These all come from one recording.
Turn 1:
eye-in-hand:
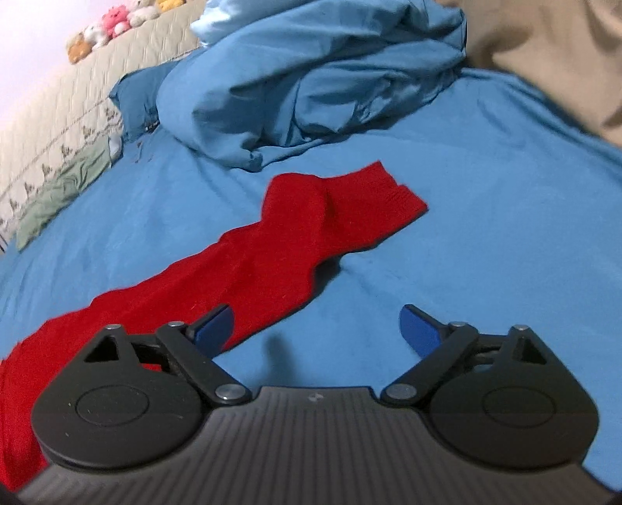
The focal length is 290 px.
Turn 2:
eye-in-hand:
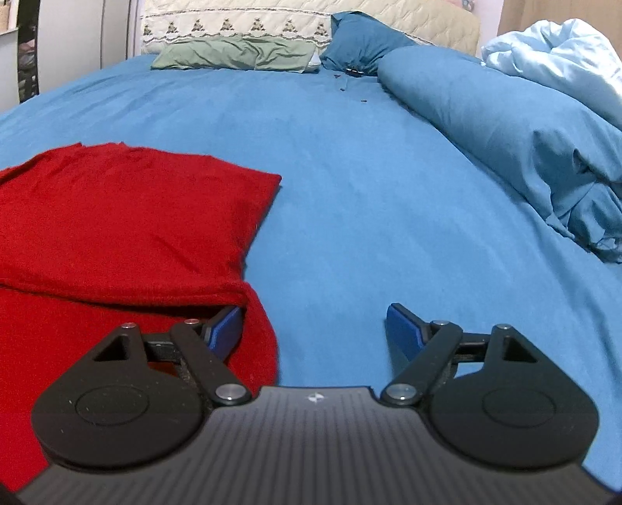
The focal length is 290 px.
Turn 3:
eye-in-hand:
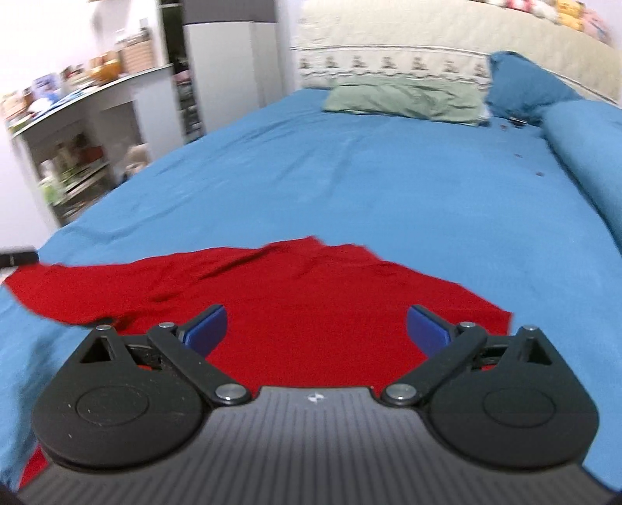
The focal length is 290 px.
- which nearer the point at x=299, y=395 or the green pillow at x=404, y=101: The point at x=299, y=395
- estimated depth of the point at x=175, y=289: 32 centimeters
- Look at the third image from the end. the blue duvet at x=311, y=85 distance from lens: 33 centimeters
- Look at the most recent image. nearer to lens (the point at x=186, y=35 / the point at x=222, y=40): The point at x=186, y=35
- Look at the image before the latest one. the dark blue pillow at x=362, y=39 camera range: 103 centimeters
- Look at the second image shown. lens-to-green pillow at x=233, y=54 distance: 86 centimeters
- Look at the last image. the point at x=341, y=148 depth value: 72 centimeters
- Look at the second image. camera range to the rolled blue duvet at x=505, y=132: 31 centimeters
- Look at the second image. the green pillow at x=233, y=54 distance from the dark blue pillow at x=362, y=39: 58 centimeters
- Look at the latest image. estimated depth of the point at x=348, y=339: 26 centimeters
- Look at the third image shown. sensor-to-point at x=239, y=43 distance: 118 centimeters
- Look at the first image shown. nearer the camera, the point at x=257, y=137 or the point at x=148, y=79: The point at x=257, y=137
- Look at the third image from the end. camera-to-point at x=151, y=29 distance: 102 centimeters
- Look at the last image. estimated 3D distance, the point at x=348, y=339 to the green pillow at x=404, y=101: 98 centimeters
